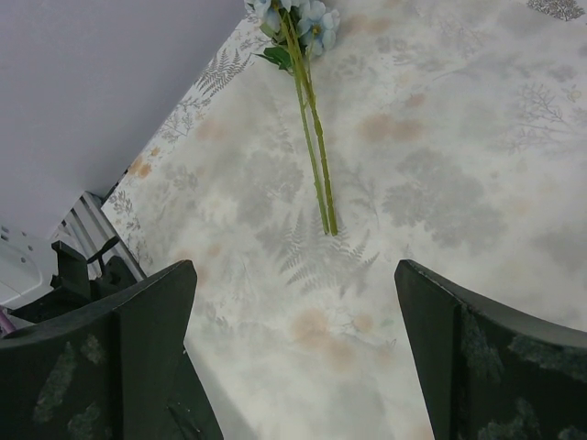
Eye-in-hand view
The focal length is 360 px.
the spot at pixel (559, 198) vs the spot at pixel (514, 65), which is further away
the spot at pixel (514, 65)
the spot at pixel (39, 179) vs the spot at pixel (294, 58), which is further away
the spot at pixel (39, 179)
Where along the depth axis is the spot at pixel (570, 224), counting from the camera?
290 mm
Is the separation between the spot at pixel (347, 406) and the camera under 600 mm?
yep
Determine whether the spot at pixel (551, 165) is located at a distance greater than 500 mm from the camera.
nope
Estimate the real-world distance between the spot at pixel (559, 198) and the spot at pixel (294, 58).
365 mm
